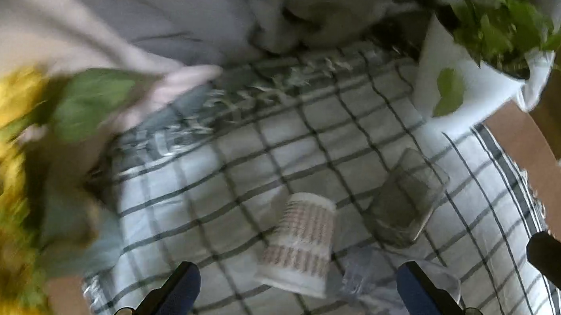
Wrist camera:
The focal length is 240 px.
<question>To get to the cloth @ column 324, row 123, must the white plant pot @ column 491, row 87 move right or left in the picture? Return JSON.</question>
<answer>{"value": "left"}</answer>
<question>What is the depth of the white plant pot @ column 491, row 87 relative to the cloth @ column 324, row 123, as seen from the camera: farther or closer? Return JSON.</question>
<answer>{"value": "closer"}</answer>
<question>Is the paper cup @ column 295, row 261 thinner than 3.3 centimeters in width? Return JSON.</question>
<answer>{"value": false}</answer>
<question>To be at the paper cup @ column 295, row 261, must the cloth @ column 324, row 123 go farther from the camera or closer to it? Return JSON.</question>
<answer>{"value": "closer"}</answer>
